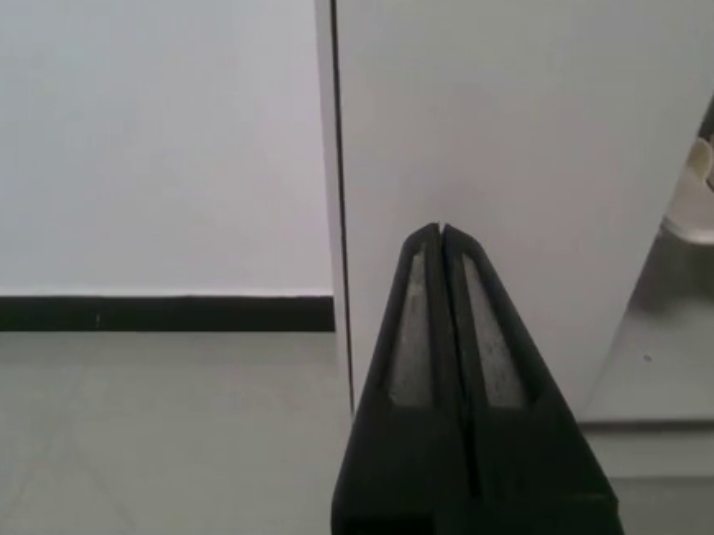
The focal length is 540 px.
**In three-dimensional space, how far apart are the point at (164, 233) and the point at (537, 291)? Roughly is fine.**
~51 cm

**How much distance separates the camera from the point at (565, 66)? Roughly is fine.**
~30 cm

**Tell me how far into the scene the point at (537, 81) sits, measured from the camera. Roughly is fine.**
~31 cm

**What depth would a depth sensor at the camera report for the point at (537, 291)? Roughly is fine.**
~41 cm

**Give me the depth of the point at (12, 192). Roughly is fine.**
~70 cm

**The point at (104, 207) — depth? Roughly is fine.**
~71 cm

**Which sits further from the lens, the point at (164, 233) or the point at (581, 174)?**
the point at (164, 233)

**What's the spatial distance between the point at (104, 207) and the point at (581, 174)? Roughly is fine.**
~59 cm

